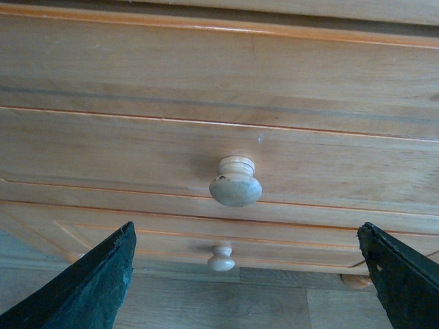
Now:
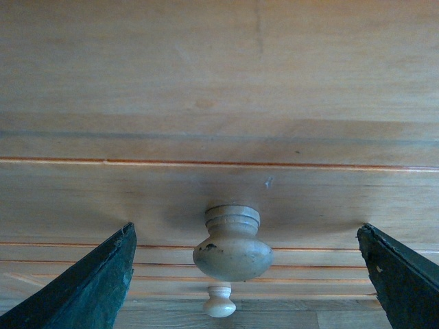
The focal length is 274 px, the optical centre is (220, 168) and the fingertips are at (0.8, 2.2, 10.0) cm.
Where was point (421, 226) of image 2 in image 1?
[367, 183]
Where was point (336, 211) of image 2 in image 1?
[305, 165]
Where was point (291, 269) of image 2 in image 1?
[279, 226]
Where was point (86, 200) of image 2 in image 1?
[143, 147]
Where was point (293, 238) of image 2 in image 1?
[278, 191]
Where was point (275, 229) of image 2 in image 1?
[265, 181]
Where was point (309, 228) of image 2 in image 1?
[288, 181]
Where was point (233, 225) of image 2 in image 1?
[237, 168]
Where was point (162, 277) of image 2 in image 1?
[177, 232]
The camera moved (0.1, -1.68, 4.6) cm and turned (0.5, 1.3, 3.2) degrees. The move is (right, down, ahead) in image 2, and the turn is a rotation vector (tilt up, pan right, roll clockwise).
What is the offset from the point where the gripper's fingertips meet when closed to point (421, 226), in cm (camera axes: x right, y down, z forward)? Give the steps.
In image 1: (367, 183)
Lens distortion: small
Corrected for the turn = (367, 183) rotated by (-0.5, -1.3, -3.2) degrees = (360, 177)
Parallax in x = 360 - 421 = -61 px
Pixels from centre = 360 - 220 = 140 px
Depth = (focal length * move right - pixels from centre * move ahead) / parallax = (274 * 0.1 - 140 * 4.6) / (-61) = (27.4 - 644) / (-61) = -616.6 / (-61) = 10.1 cm
Right of the camera = (x - centre x) * depth / focal length = (421 - 220) * 10.1 / 274 = 7.4 cm
Down from the camera = (y - centre y) * depth / focal length = (226 - 168) * 10.1 / 274 = 2.1 cm
From the fingertips = (right, down, depth) - fingertips = (7.4, 2.1, 10.1) - (0.8, 2.2, 10.0) = (6.6, -0.1, 0.1) cm
Between the fingers? no
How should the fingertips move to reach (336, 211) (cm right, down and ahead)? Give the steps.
In image 1: (305, 165)
Lens distortion: small
Corrected for the turn = (305, 165) rotated by (-0.5, -1.3, -3.2) degrees = (298, 163)
Parallax in y = 163 - 211 = -48 px
Pixels from centre = 163 - 168 = -5 px
Depth = (focal length * move down - pixels from centre * move ahead) / parallax = (274 * (-1.68) - (-5) * 4.6) / (-48) = (-460.32 - (-23)) / (-48) = -437.32 / (-48) = 9.1 cm
Right of the camera = (x - centre x) * depth / focal length = (336 - 220) * 9.1 / 274 = 3.9 cm
Down from the camera = (y - centre y) * depth / focal length = (211 - 168) * 9.1 / 274 = 1.4 cm
From the fingertips = (right, down, depth) - fingertips = (3.9, 1.4, 9.1) - (0.8, 2.2, 10.0) = (3.1, -0.8, -0.9) cm
Between the fingers? maybe
